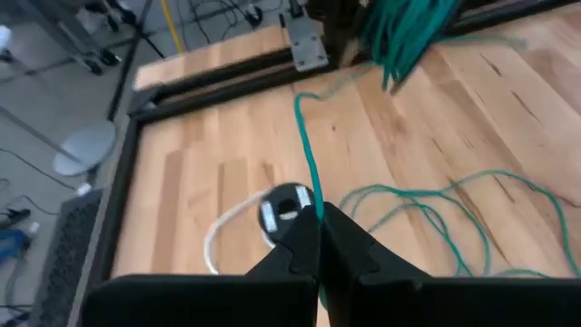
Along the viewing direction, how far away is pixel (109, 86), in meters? 2.02 m
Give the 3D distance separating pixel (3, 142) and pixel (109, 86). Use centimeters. 79 cm
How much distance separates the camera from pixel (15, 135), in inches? 78 in
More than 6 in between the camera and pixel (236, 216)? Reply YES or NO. YES
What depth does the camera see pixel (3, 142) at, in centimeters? 197 cm
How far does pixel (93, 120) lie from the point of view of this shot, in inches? 73 in
